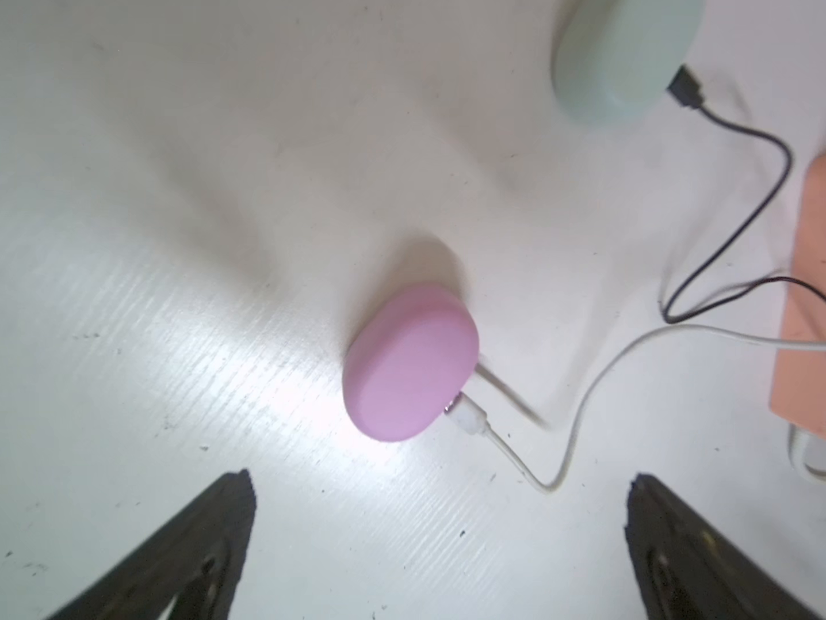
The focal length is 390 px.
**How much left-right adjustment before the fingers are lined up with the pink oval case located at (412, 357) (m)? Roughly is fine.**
Roughly 0.01m left for the pink oval case located at (412, 357).

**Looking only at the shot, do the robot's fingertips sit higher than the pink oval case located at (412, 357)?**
No.

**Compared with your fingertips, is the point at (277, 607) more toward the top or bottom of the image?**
The point at (277, 607) is closer to the bottom edge than the fingertips.

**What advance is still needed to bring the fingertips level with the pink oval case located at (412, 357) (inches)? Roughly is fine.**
The pink oval case located at (412, 357) is 2in ahead.

